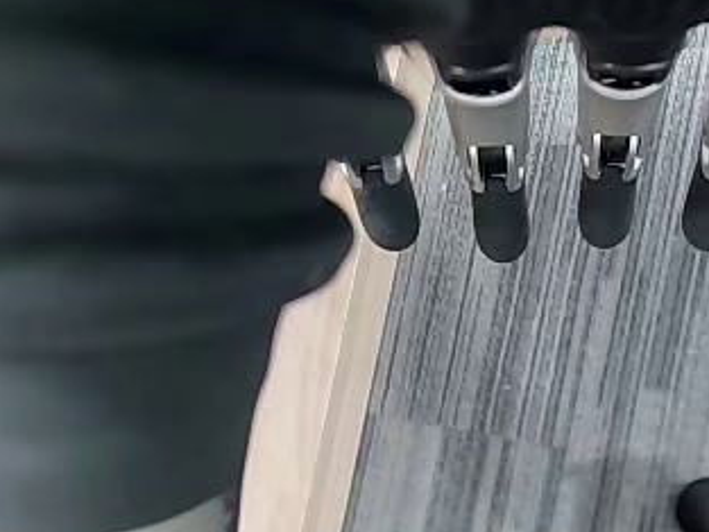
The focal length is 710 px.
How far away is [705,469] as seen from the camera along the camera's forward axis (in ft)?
1.762

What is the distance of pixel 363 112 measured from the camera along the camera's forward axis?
0.070m

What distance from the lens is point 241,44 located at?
0.055 meters

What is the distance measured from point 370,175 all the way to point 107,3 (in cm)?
9.7

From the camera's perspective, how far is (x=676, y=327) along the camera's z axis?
58.3cm

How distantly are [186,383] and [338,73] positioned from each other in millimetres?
30

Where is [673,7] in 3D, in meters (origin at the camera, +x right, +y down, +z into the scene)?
(0.035, -0.028, 0.080)

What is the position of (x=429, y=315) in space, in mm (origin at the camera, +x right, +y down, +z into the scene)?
(73, 46, 689)

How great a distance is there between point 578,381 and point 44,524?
59.1cm

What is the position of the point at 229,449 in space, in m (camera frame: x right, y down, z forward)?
(-0.013, 0.020, 0.077)

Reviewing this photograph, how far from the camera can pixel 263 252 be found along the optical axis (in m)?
0.066

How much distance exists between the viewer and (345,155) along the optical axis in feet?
0.241

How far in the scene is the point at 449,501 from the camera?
2.040 ft

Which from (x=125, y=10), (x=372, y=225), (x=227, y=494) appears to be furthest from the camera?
(x=372, y=225)

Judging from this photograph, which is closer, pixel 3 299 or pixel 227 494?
pixel 3 299

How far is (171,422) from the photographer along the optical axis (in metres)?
0.066

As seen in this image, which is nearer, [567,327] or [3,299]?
[3,299]

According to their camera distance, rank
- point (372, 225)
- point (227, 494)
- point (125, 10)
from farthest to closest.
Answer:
point (372, 225) → point (227, 494) → point (125, 10)

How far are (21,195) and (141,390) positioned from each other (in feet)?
0.061

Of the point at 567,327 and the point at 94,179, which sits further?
the point at 567,327

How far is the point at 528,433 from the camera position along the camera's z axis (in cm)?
61.0

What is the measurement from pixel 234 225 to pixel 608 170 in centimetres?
12.6

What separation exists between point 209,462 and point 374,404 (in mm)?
623
